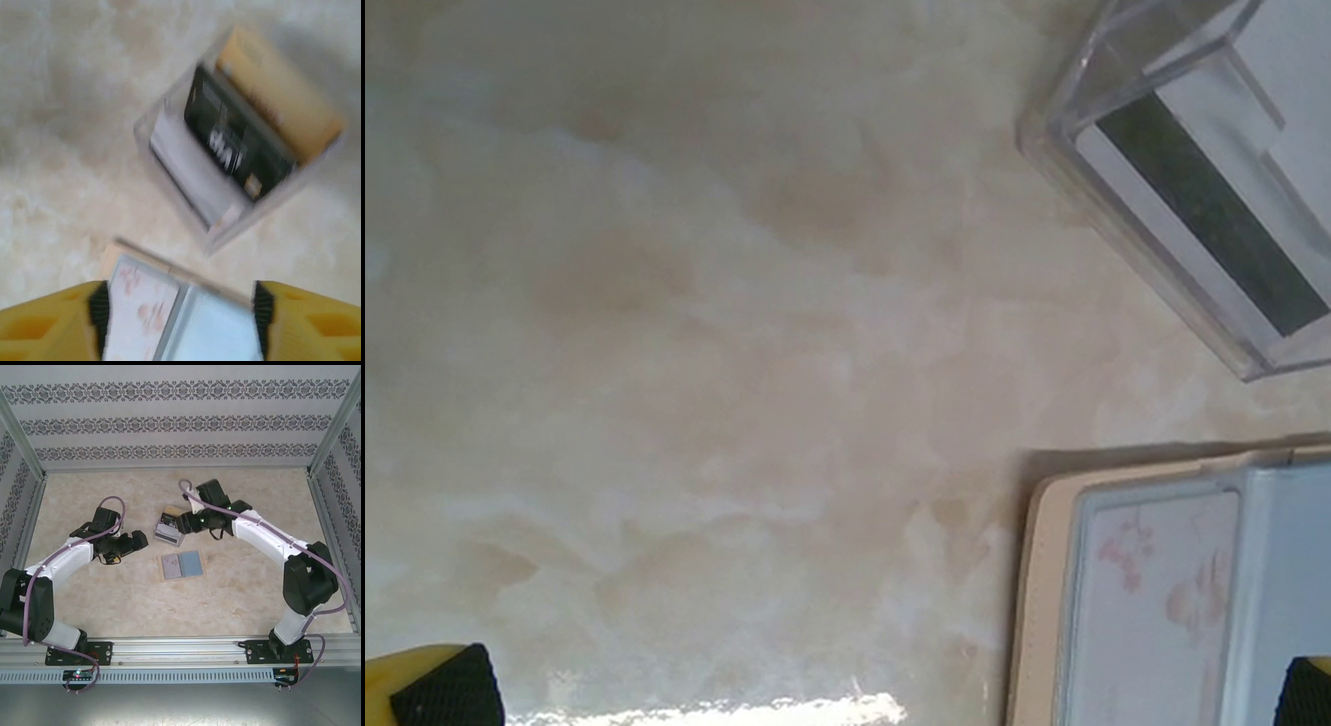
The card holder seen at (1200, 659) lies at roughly 0.218 meters from the camera.
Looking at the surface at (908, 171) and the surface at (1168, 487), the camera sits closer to the surface at (908, 171).
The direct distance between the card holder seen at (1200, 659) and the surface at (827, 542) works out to 0.123 meters.
